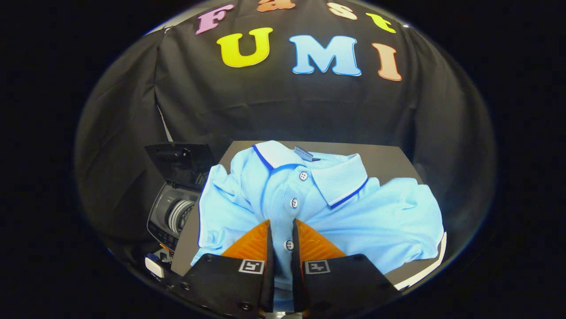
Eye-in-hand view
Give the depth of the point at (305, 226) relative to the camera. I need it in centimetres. 13.3
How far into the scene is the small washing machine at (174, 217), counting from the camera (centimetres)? 42.5
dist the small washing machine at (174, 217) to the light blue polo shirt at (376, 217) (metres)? 0.660
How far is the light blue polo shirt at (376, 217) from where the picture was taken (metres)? 0.149
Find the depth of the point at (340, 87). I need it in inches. 25.0
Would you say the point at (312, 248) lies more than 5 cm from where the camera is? Yes
